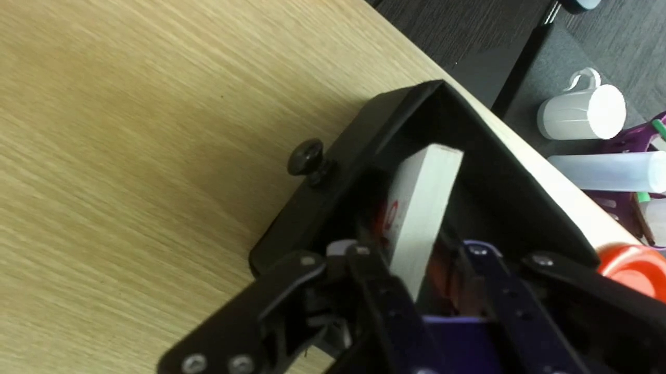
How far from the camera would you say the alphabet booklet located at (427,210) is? About 14.5 cm from the camera.
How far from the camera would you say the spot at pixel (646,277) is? About 35.7 cm from the camera.
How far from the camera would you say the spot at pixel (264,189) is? About 22.8 cm from the camera.
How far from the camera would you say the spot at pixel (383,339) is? About 7.9 cm from the camera.
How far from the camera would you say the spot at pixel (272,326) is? About 9.6 cm from the camera.
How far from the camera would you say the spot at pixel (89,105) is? About 19.3 cm from the camera.
